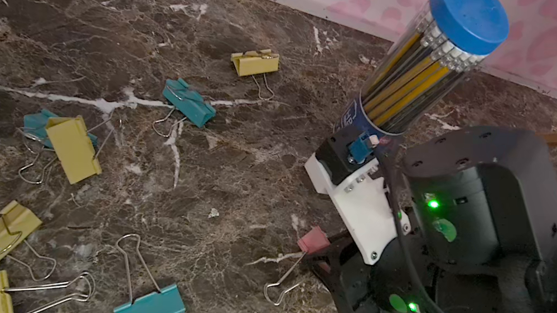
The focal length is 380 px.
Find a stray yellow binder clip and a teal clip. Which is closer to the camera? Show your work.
Stray yellow binder clip: pixel (67, 133), depth ~ 30.3 cm
Teal clip: pixel (190, 103), depth ~ 38.3 cm
Compare the depths: 30.3 < 38.3
Answer: stray yellow binder clip
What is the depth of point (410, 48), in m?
0.329
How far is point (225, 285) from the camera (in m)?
0.348
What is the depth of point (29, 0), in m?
0.376
